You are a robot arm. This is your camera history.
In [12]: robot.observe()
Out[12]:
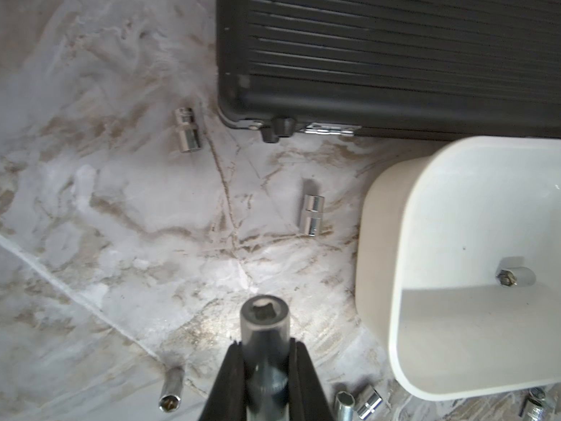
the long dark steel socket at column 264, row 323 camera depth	0.07m.
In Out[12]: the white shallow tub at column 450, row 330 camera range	0.24m.
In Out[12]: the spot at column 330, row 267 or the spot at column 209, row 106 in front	The spot at column 209, row 106.
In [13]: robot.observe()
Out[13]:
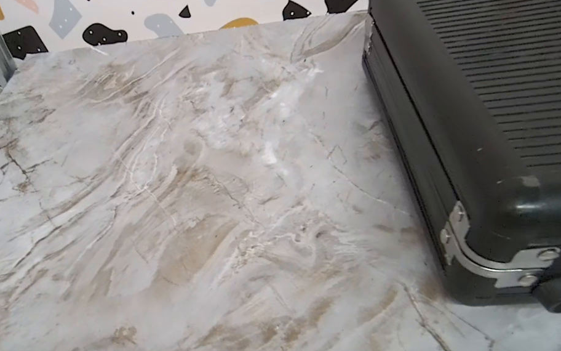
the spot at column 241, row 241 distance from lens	0.23m.
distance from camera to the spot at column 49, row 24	0.43m.
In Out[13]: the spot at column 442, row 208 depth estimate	0.20m.
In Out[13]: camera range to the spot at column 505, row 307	0.20m.
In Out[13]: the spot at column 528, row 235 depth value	0.16m.
